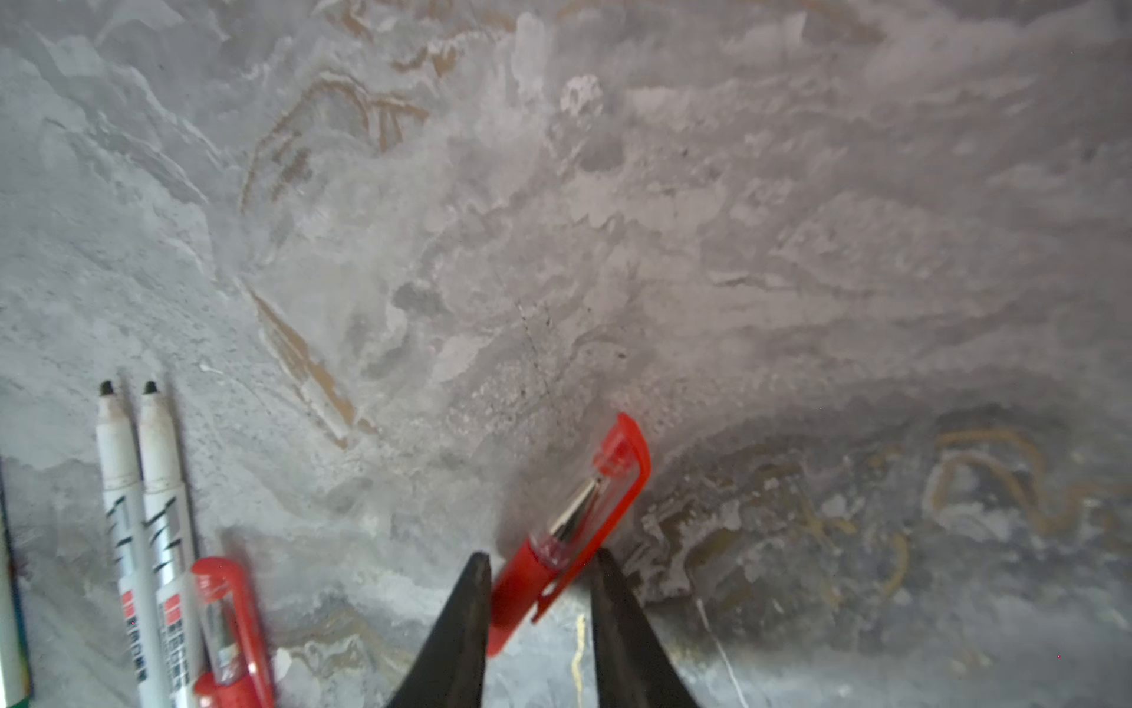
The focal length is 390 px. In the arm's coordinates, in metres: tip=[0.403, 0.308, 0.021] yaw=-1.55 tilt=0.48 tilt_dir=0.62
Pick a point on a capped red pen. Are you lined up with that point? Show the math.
Capped red pen: pixel (551, 564)
Going straight down, the gripper lands at: (546, 574)
Offset right in the picture ≈ 0.001 m
Offset up in the picture ≈ 0.003 m
Picture right, in the arm's axes = (cos(yaw), sin(yaw)) = (cos(-1.55), sin(-1.55)) = (0.021, -1.000)
Picture up, in the arm's axes = (-sin(yaw), cos(yaw)) = (1.000, 0.021)
Move = offset right * picture right + offset up * picture up = 0.001 * (0.021, -1.000) + 0.003 * (1.000, 0.021) = (0.003, -0.001) m
Target = tip + move = (0.403, 0.308) + (0.003, -0.001) = (0.406, 0.307) m
Length of the move = sqrt(0.003^2 + (-0.001)^2) = 0.003 m
Lined up (within 0.02 m)? 0.003 < 0.02, so yes
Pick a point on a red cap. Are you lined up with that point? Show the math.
Red cap: pixel (618, 466)
Going straight down, the gripper lands at: (546, 574)
Offset right in the picture ≈ 0.017 m
Offset up in the picture ≈ 0.026 m
Picture right, in the arm's axes = (cos(yaw), sin(yaw)) = (cos(-1.55), sin(-1.55)) = (0.021, -1.000)
Picture up, in the arm's axes = (-sin(yaw), cos(yaw)) = (1.000, 0.021)
Move = offset right * picture right + offset up * picture up = 0.017 * (0.021, -1.000) + 0.026 * (1.000, 0.021) = (0.026, -0.016) m
Target = tip + move = (0.403, 0.308) + (0.026, -0.016) = (0.429, 0.292) m
Length of the move = sqrt(0.026^2 + (-0.016)^2) = 0.031 m
Lined up (within 0.02 m)? 0.031 >= 0.02, so no
